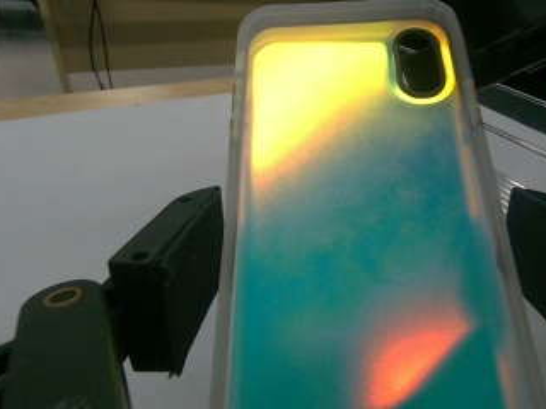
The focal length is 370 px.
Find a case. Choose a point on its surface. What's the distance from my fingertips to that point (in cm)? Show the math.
Where the fingertips would meet: at (359, 211), depth: about 11.2 cm
Case: at (365, 212), depth: about 8.8 cm
Forward = object depth - fingertip depth = 8.8 - 11.2 = -2.4 cm
Right of the fingertips: about 0.0 cm
Down from the fingertips: about 0.0 cm
Distance = sqrt(forward^2 + right^2 + down^2) = sqrt((-2.4)^2 + 0.0^2 + 0.0^2) = 2.4 cm
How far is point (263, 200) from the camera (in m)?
0.091
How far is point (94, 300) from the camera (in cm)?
6.4
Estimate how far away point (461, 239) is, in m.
0.084
